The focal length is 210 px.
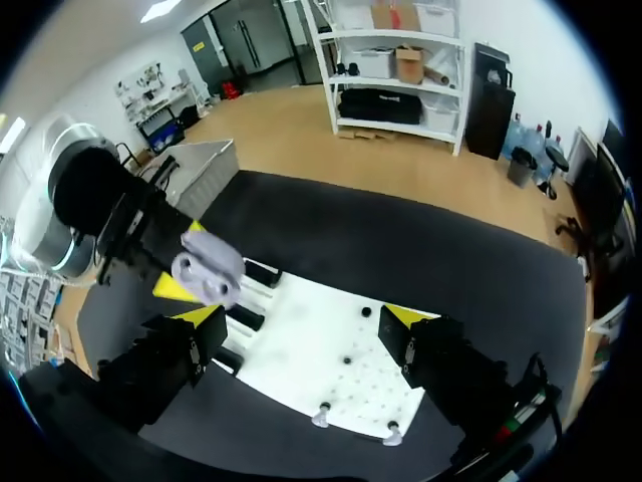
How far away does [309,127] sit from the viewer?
2060 millimetres

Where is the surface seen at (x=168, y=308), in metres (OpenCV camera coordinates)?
(-0.243, 0.129, 0.291)

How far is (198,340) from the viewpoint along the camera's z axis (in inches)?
2.71

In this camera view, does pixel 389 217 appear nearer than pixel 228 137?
Yes

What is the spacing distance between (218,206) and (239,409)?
37.4cm

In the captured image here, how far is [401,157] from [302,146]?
2.949ft

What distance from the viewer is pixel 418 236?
0.916ft

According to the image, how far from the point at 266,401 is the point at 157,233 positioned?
21.9 centimetres

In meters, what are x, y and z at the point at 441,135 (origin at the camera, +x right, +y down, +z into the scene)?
(1.099, -0.818, 1.367)

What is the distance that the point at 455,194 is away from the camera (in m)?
1.196

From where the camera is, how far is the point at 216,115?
127.65 inches

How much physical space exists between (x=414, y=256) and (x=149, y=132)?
428.8 cm

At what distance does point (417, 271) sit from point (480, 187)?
1.519 meters

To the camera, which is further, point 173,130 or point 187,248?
point 173,130

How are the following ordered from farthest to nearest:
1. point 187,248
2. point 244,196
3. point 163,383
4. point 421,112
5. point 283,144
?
point 283,144
point 421,112
point 244,196
point 187,248
point 163,383

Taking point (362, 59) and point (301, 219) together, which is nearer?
point (301, 219)

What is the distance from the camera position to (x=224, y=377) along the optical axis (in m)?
0.216

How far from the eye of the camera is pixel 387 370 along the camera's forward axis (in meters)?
0.187

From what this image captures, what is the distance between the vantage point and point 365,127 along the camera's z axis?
1.779 m

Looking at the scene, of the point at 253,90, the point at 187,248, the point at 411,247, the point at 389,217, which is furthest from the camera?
the point at 253,90

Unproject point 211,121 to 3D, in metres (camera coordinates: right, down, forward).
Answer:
(-1.740, -2.010, 3.109)

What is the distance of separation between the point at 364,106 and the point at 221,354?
1.960m

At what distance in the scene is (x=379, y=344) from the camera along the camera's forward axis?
0.676ft
